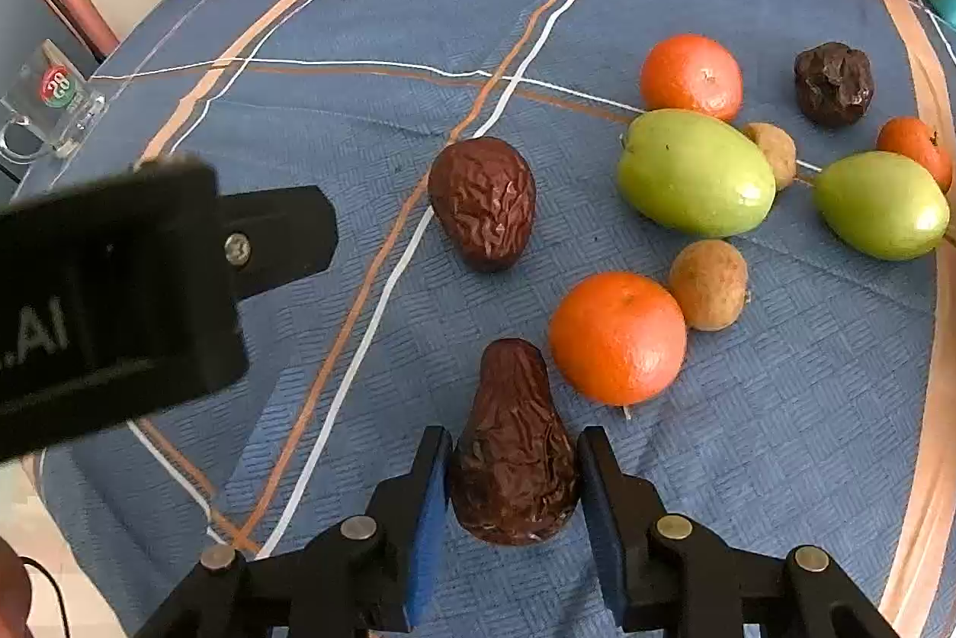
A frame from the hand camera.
Q: Tell me how far into the scene the long wrinkled date sits, measured from the camera. In centimetres, please. A rough figure will do. Digits only.
A: 10
Q: What's the depth to the tablecloth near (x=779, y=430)? In centimetres, please. A rough figure will do. Digits only.
A: 12
Q: For a two-finger grasp, how wide is the long wrinkled date? In centimetres, please. A rough figure will do. Digits only.
A: 3
